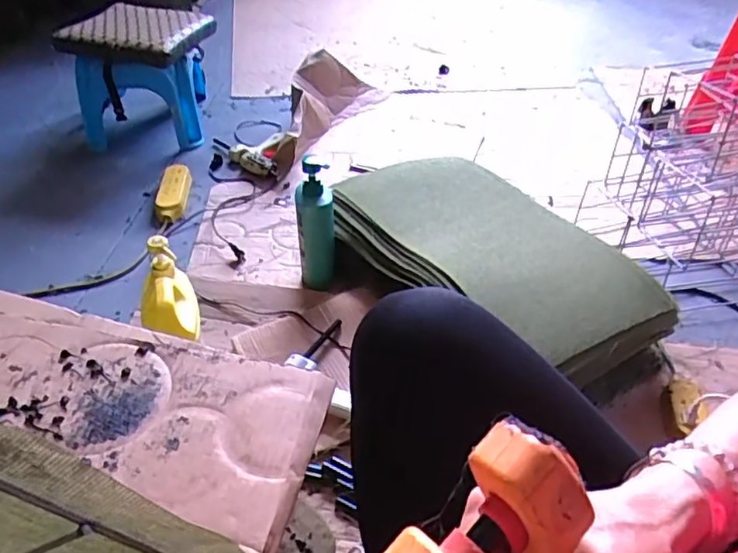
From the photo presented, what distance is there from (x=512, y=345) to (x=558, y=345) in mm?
421

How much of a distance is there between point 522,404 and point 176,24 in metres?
1.297

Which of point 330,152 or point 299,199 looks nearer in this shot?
point 299,199

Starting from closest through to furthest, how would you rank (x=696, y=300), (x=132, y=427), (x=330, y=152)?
1. (x=132, y=427)
2. (x=696, y=300)
3. (x=330, y=152)

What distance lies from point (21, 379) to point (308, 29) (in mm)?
1780

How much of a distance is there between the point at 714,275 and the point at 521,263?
0.465m

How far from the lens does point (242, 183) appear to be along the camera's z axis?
1.395 metres

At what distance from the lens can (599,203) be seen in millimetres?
1280

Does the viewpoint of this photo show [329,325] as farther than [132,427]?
Yes

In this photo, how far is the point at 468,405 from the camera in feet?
1.620

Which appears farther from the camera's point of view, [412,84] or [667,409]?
[412,84]

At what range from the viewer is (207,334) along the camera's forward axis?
3.397 feet

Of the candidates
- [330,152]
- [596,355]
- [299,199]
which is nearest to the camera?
[596,355]

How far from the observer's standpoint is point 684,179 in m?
1.178

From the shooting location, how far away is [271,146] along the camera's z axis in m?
1.473

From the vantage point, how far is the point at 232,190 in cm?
138.1

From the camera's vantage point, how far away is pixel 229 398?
526 millimetres

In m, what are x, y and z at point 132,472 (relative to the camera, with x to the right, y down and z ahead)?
(-0.183, 0.152, 0.470)

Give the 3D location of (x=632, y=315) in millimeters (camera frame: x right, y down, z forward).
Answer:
(398, 59, 915)

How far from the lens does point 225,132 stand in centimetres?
157.4

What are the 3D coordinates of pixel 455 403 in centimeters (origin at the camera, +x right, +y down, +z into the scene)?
(7.1, 10.3, 49.4)

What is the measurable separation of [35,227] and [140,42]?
17.98 inches

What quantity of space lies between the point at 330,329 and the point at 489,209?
0.376 meters
